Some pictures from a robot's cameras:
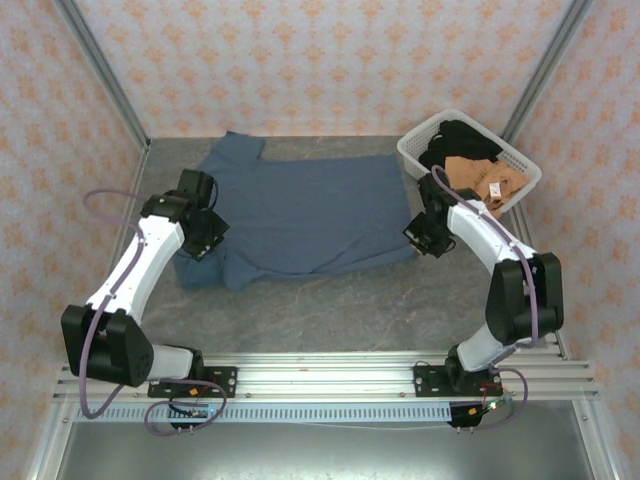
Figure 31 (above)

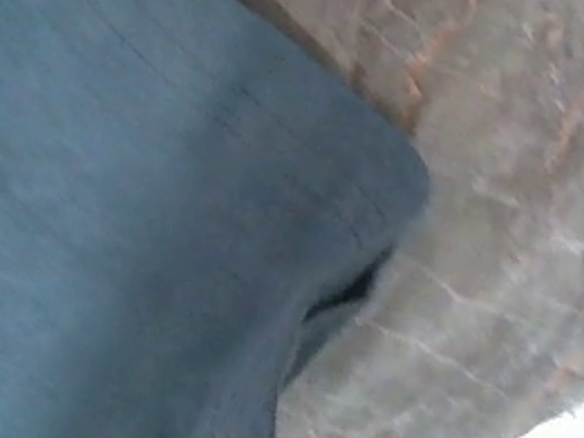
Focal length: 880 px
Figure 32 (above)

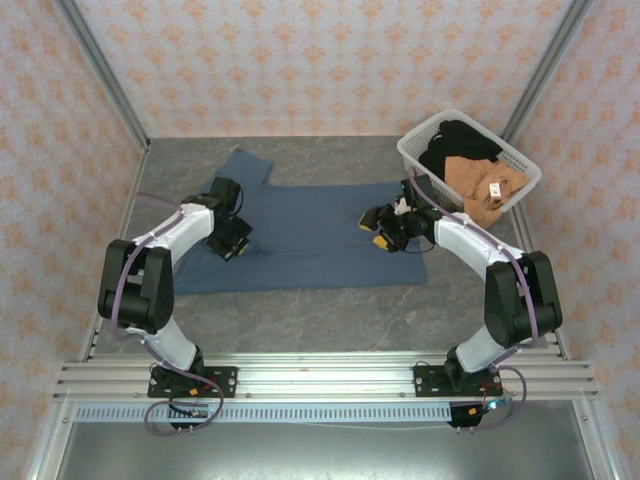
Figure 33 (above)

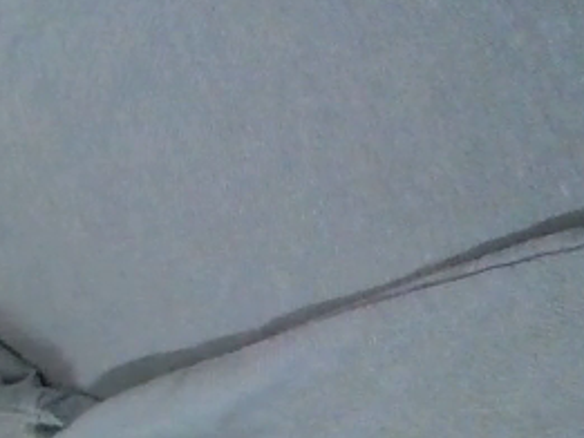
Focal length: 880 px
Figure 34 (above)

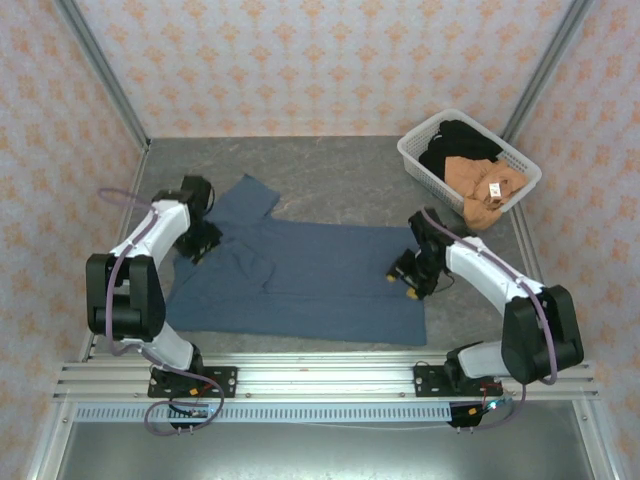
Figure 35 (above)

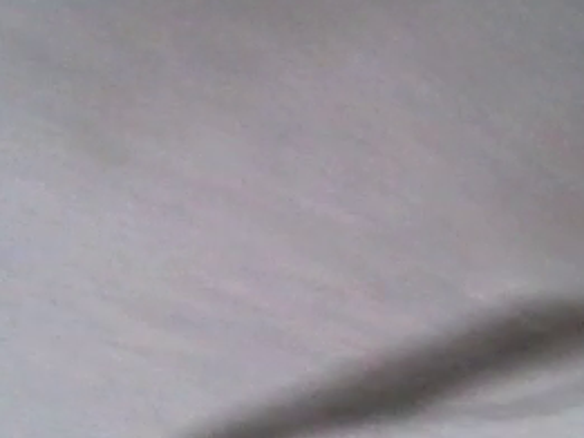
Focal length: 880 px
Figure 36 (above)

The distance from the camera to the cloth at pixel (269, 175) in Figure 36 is 0.130 metres.
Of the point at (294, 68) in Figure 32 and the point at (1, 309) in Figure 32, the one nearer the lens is the point at (294, 68) in Figure 32.
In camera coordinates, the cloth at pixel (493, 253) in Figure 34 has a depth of 0.184 metres.
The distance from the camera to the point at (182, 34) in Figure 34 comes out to 0.232 metres.
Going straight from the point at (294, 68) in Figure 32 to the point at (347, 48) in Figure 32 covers 0.010 metres.
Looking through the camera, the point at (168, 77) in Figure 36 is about 0.127 metres away.
